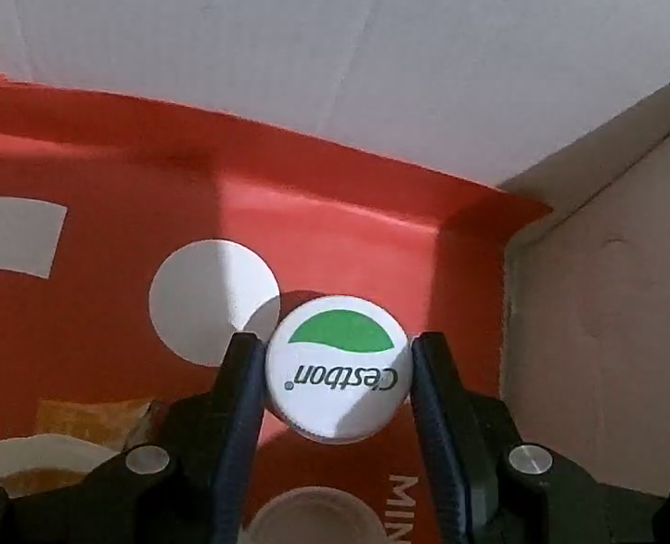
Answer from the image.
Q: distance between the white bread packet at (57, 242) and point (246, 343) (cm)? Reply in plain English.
I can't tell, because I don't see any white bread packet.
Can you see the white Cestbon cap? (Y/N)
Y.
